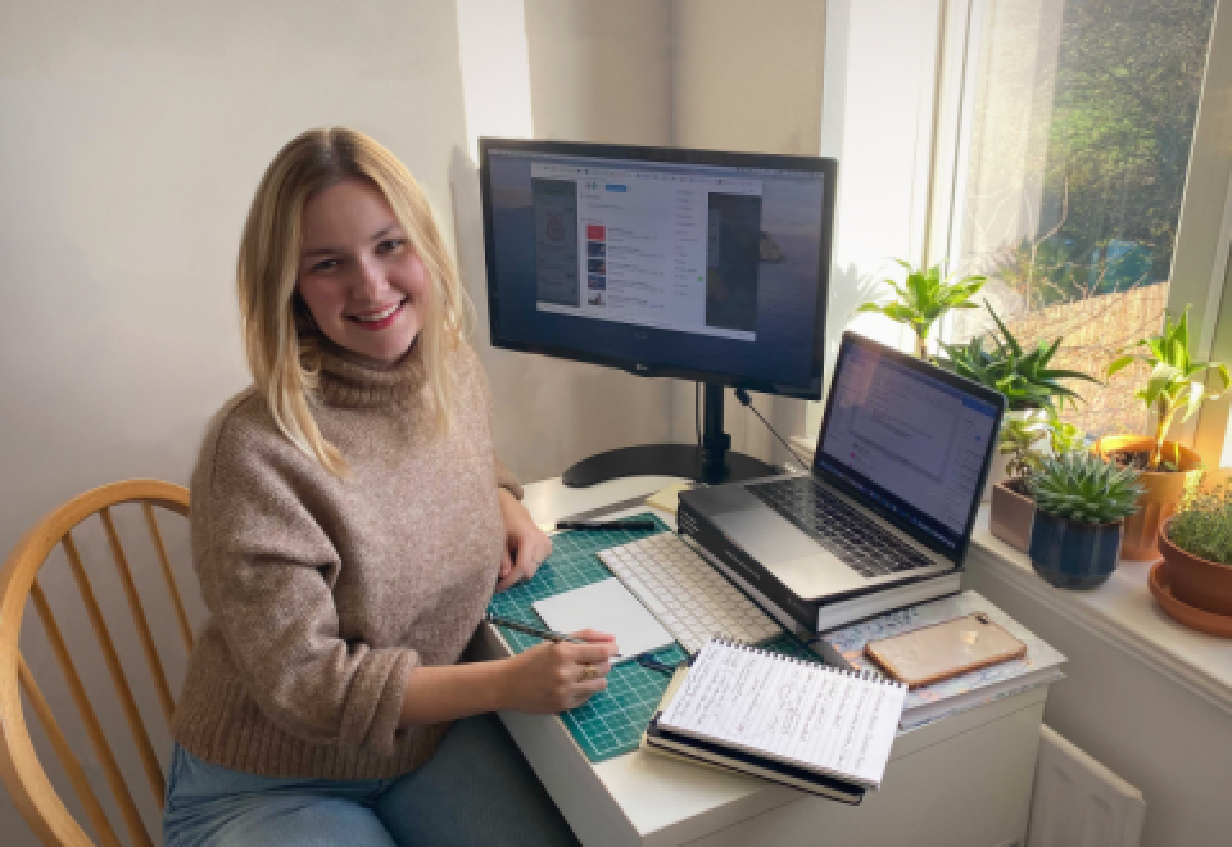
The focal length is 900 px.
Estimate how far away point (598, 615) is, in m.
1.070
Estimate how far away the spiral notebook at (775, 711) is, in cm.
82.5
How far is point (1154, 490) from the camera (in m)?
1.038
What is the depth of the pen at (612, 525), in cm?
129.8
